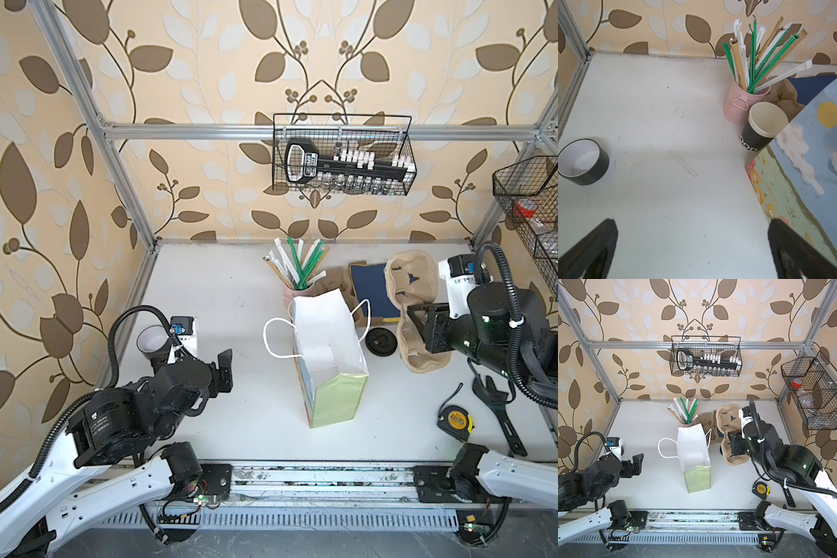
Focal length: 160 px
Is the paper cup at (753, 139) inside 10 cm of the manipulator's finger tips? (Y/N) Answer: N
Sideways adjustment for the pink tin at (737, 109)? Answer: 12.5 cm right
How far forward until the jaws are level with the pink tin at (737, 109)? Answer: 35.6 cm
